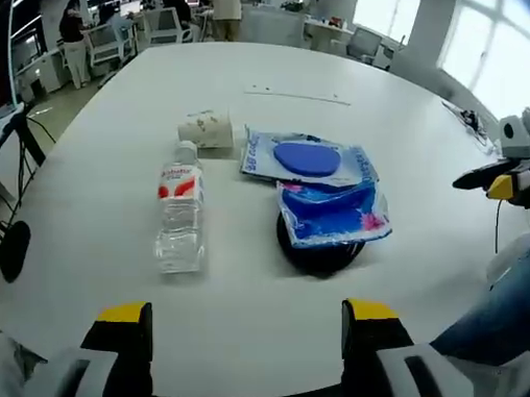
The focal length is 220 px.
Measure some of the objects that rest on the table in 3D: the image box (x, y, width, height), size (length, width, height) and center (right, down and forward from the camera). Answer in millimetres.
1. clear plastic bottle: [154, 141, 50, 132], [165, 51, 57], [-93, 1, 248] mm
2. blue and white packet: [278, 181, 114, 67], [142, 97, 57], [82, 18, 265] mm

